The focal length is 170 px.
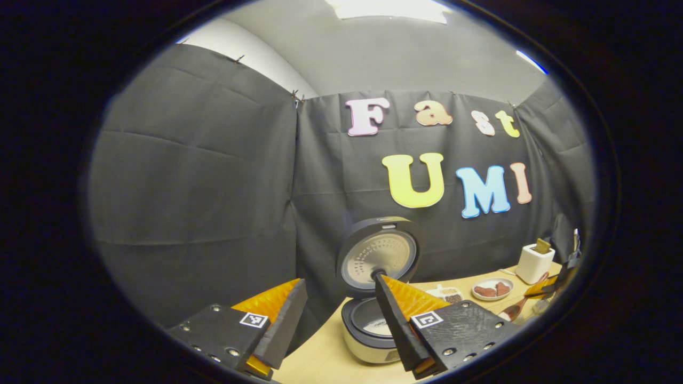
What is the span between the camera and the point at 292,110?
1085 millimetres

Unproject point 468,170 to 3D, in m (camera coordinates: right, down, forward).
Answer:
(0.743, -0.160, 0.786)

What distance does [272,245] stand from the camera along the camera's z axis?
2.544 feet

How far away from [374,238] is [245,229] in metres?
0.58

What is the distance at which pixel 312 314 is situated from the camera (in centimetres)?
88.3

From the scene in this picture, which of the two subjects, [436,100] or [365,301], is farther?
[436,100]

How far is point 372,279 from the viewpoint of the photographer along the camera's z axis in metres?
0.41

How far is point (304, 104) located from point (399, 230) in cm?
126.0

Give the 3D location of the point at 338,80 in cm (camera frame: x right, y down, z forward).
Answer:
(-5.5, -232.6, 242.9)

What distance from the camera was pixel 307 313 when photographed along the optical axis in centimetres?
84.8

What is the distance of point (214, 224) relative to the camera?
20.64 inches

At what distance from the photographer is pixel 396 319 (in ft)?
0.24

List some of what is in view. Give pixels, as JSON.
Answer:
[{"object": "rice cooker", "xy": [368, 333]}, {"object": "spoon", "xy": [515, 309]}]

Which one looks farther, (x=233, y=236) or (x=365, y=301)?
(x=233, y=236)

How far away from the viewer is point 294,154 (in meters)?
1.05

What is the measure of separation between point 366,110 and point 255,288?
1.34 m

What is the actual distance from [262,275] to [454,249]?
39.80 inches

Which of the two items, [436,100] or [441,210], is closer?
[441,210]
